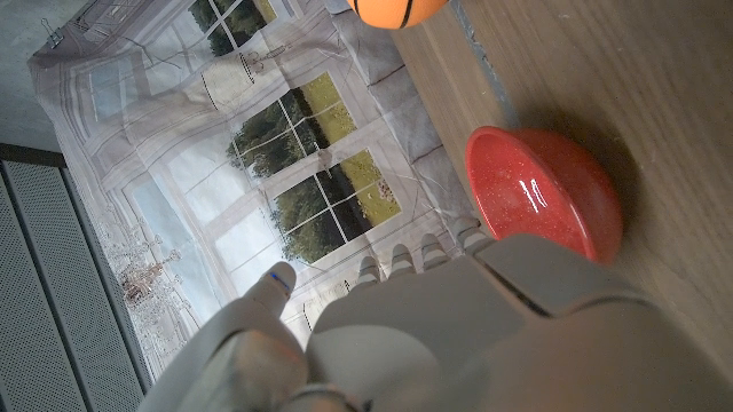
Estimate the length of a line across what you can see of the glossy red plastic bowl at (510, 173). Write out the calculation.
Real size ≈ 13.0 cm
Edge pixels: (467, 171), (619, 207)
Size in the image = √((619 - 467)² + (207 - 171)²) = 156 px
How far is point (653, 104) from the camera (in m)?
0.139
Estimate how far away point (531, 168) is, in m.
0.247
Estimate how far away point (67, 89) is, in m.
0.639
